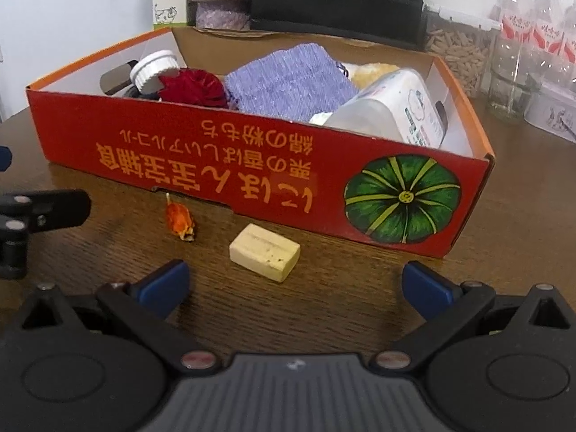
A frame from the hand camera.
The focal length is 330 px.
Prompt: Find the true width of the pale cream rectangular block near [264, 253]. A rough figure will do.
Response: My estimate is 0.02 m.

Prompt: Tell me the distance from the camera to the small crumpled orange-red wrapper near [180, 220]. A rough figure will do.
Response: I'd say 0.18 m.

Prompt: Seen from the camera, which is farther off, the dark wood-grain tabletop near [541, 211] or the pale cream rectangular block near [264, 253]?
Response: Looks like the dark wood-grain tabletop.

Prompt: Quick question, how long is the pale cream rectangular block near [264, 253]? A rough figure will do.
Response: Estimated 0.03 m.

